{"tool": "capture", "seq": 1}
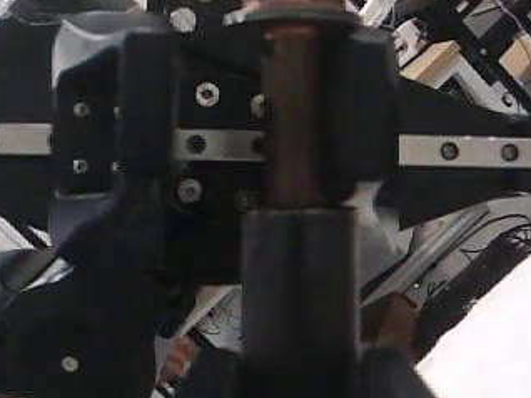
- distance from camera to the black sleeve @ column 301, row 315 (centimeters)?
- about 11.1 centimetres
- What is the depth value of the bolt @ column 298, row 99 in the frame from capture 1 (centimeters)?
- about 11.5 centimetres
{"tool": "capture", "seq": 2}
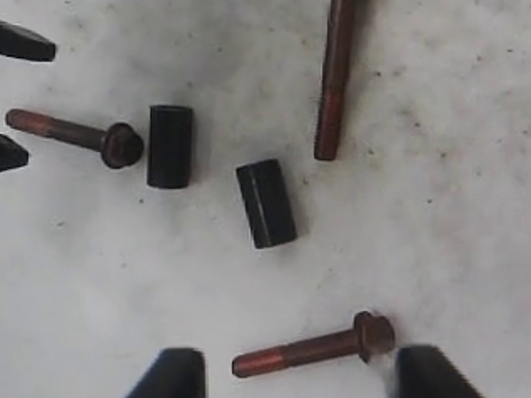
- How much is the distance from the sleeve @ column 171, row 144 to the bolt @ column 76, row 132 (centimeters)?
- about 5.1 centimetres
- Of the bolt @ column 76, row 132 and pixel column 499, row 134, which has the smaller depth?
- pixel column 499, row 134
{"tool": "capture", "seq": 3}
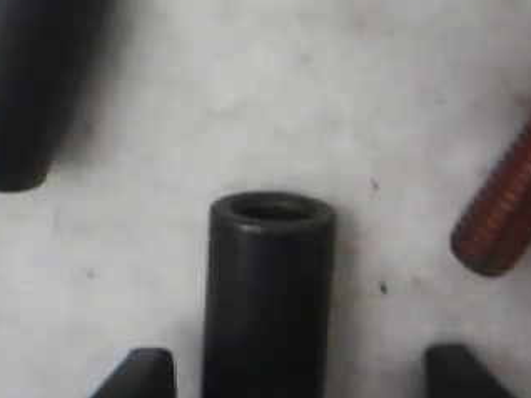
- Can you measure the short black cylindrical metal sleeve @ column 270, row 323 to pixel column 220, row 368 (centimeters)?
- about 1.0 centimetres
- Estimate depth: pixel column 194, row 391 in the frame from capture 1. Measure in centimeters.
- about 10.1 centimetres
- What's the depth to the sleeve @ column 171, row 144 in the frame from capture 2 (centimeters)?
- about 33.7 centimetres
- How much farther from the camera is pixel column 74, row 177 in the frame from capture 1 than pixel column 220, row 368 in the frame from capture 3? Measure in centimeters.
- 6.3 centimetres
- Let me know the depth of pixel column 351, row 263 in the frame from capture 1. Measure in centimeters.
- about 11.4 centimetres
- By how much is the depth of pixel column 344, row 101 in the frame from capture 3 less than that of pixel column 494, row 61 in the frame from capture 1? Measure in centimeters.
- 185.4 centimetres
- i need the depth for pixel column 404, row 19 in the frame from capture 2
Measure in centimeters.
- about 30.0 centimetres
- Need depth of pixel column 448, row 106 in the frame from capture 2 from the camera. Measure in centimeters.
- about 29.7 centimetres
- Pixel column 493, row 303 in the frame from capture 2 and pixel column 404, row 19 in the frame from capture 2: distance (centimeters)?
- about 11.0 centimetres
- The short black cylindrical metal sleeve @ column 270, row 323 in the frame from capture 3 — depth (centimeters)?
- about 10.8 centimetres
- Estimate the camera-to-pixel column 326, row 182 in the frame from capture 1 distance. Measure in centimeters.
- about 11.5 centimetres
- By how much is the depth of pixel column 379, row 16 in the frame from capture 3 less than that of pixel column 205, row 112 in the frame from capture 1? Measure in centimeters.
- 8.0 centimetres
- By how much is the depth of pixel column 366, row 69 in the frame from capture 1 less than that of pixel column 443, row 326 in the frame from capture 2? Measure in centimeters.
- 19.6 centimetres
